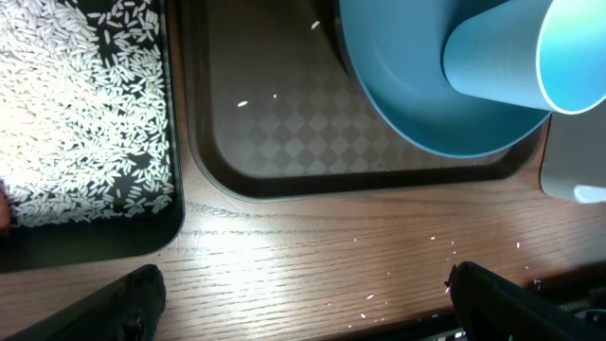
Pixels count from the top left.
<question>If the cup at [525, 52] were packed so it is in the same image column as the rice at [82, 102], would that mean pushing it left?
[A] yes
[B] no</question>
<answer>[A]</answer>
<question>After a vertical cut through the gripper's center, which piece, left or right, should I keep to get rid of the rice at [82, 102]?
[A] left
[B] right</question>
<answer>[B]</answer>
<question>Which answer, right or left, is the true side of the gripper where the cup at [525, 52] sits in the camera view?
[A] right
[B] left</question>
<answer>[A]</answer>
